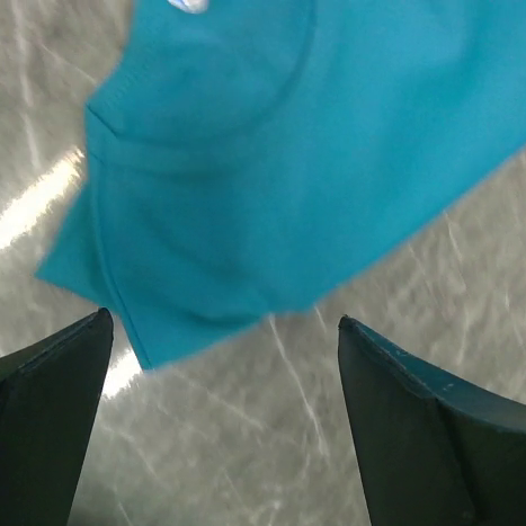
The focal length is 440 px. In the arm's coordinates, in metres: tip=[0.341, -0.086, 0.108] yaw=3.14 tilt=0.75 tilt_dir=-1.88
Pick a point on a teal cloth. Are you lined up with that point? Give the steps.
Teal cloth: at (274, 141)
Going straight down, the gripper lands at: (185, 275)
Error right in the image: about 0.047 m
Error up in the image: about 0.072 m
Image right, in the arm's axes = (cos(yaw), sin(yaw)) = (cos(3.14), sin(3.14)) = (-1.000, 0.002)
Image up, in the arm's axes = (-sin(yaw), cos(yaw)) = (-0.002, -1.000)
Move = error right * image right + error up * image up = 0.047 * (-1.000, 0.002) + 0.072 * (-0.002, -1.000) = (-0.047, -0.072) m
Target = tip + move = (0.341, -0.086) + (-0.047, -0.072) = (0.294, -0.158) m
Length of the move = sqrt((-0.047)^2 + (-0.072)^2) = 0.086 m
Lined up (within 0.02 m)? 0.086 >= 0.02, so no
